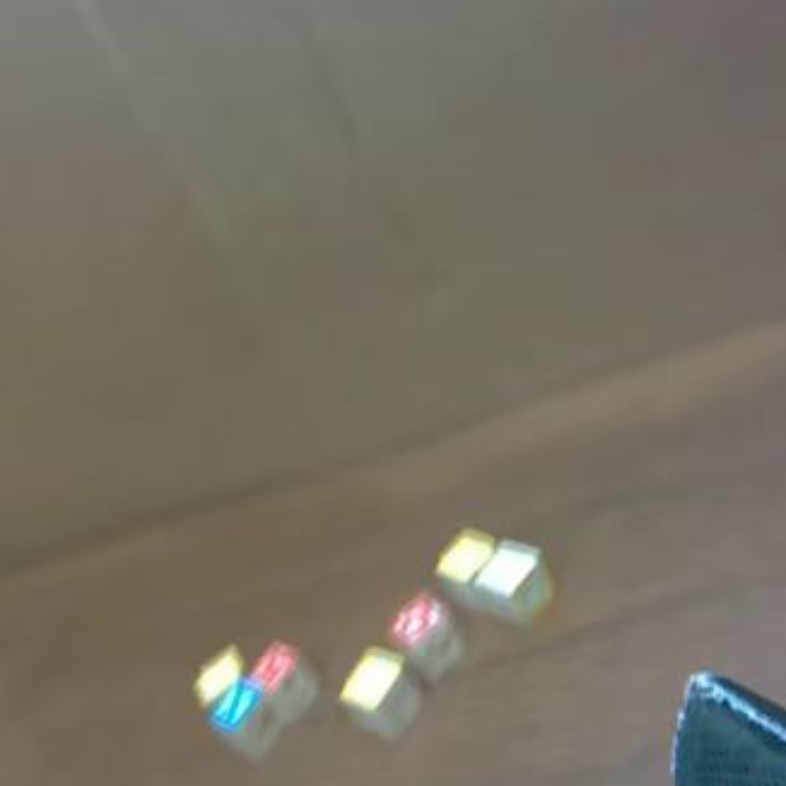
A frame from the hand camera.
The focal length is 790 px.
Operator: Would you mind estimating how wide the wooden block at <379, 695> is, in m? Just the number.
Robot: 0.043
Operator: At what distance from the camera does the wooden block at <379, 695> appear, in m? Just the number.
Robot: 0.444
